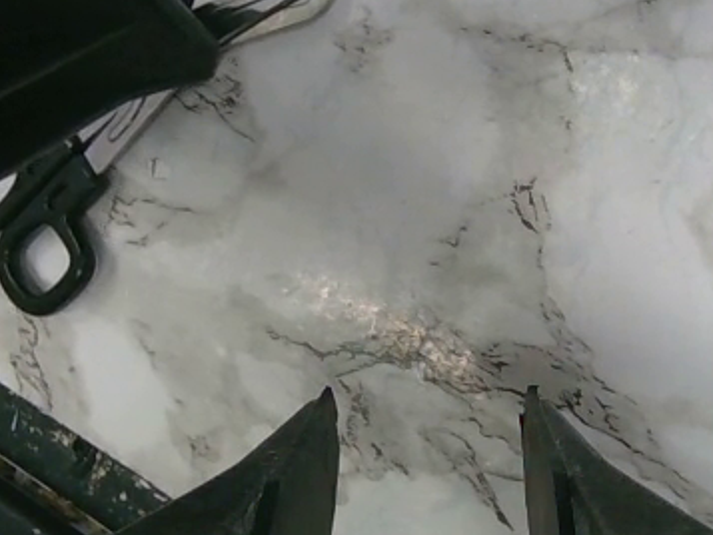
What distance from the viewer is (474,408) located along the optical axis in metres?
0.197

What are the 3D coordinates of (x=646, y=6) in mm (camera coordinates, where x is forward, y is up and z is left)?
(178, 61, -67)

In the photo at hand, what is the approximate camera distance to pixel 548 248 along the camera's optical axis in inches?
7.43

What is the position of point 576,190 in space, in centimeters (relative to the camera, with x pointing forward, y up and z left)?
(18.6, 1.9, -5.3)

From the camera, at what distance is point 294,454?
11.5 cm

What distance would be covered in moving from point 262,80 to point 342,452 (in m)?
0.103

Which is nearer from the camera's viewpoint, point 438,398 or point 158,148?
point 438,398

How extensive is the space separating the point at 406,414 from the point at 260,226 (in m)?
0.065

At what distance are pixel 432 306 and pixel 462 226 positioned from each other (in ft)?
0.072

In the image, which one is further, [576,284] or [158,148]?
[158,148]

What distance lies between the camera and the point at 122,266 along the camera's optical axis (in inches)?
9.46

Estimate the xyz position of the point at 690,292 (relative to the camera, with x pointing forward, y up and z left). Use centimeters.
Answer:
(17.5, -0.6, -7.8)

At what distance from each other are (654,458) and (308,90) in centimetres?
12.9

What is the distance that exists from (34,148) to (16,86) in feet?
0.069

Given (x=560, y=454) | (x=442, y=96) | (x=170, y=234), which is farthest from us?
(x=170, y=234)

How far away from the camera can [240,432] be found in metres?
0.226

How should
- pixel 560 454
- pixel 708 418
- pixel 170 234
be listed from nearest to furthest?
pixel 560 454 < pixel 708 418 < pixel 170 234

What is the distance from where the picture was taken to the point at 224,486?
104 mm

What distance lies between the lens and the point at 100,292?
244 millimetres

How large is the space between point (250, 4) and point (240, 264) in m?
0.070

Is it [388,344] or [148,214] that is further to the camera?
[148,214]

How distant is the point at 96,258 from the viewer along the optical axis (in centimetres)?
24.4

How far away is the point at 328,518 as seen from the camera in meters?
0.141
